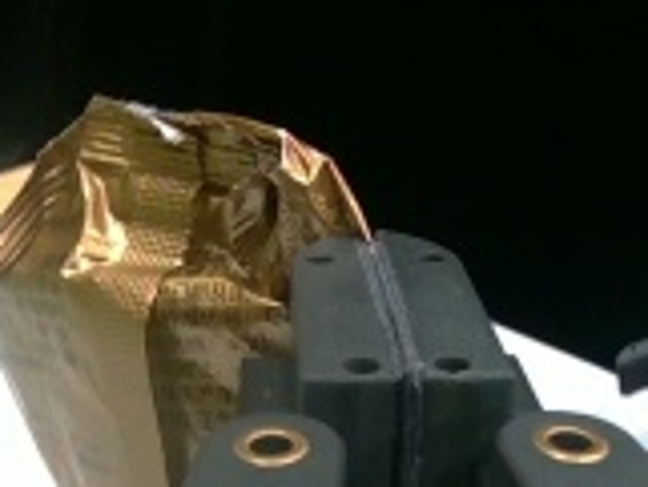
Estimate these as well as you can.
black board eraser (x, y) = Not in view
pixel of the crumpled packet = (142, 291)
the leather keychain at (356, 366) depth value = No leather keychain in this image
